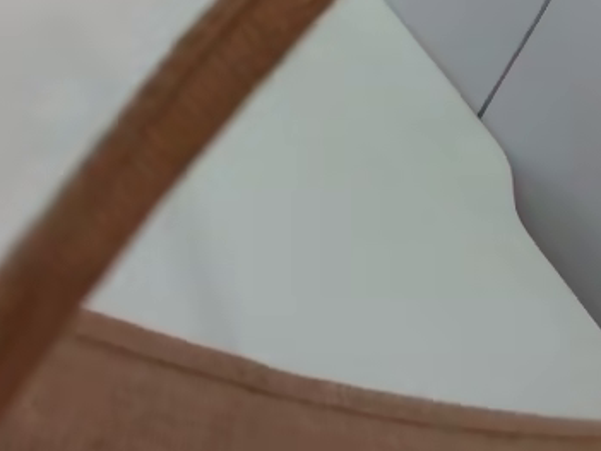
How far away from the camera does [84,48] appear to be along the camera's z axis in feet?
1.577

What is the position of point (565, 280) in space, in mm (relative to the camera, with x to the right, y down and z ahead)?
(129, 26, 515)

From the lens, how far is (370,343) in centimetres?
40.7

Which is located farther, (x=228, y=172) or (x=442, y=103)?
(x=442, y=103)

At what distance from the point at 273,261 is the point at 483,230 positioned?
115mm

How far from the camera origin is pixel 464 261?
0.464m

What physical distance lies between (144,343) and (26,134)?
118 mm

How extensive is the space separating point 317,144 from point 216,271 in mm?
106

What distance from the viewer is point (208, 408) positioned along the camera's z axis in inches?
13.76

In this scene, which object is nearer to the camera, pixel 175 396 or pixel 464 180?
pixel 175 396

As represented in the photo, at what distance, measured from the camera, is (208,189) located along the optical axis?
0.439 metres

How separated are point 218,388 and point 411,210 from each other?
15.6 cm

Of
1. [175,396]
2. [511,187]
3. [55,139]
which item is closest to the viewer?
[175,396]

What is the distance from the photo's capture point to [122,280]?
387mm

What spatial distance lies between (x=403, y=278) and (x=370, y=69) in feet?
0.495

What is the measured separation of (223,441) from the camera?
0.342 meters

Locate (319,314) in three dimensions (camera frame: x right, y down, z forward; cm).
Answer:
(0.7, 3.5, 40.9)

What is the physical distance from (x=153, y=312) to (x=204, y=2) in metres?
0.221

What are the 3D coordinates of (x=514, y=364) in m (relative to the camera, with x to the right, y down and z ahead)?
(0.086, 0.056, 0.428)

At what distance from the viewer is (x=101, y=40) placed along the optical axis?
0.489 m

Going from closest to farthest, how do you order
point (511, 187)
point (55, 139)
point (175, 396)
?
point (175, 396) < point (55, 139) < point (511, 187)

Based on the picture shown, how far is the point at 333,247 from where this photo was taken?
1.442 ft
